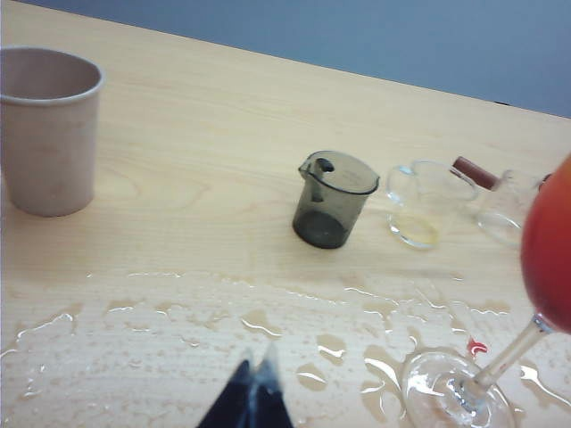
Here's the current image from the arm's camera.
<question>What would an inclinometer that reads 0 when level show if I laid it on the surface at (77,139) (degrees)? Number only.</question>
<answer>82</answer>
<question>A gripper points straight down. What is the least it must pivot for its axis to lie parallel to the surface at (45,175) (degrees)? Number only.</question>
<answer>7</answer>
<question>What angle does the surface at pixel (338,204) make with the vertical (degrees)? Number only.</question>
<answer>9</answer>
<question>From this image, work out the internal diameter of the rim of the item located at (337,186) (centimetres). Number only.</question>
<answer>5.4</answer>
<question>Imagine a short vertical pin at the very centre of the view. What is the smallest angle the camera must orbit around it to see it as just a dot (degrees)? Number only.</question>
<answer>52</answer>
